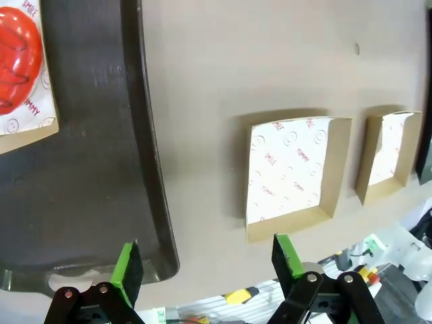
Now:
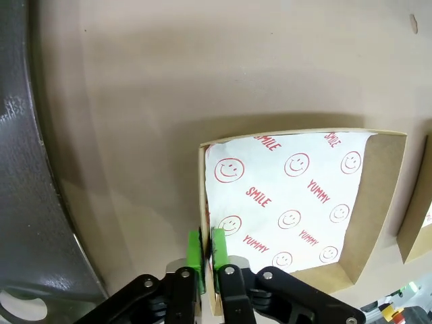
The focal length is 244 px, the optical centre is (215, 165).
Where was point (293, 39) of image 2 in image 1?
[285, 68]
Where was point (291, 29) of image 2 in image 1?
[285, 62]
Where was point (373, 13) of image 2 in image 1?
[331, 47]
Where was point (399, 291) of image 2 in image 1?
[369, 251]
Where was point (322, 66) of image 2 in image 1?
[301, 82]
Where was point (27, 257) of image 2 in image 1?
[94, 229]
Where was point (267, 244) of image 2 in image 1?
[274, 191]
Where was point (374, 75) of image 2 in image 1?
[330, 84]
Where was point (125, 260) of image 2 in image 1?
[180, 214]
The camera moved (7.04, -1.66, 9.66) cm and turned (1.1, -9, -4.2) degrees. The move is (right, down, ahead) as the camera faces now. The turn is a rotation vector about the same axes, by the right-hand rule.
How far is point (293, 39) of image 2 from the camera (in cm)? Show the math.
Same point in image 1: (285, 68)
Lens distortion: too large to triangulate
Depth ≈ 12.4 cm
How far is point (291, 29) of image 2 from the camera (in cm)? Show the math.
Same point in image 1: (285, 62)
Lens distortion: too large to triangulate
Depth ≈ 12.2 cm
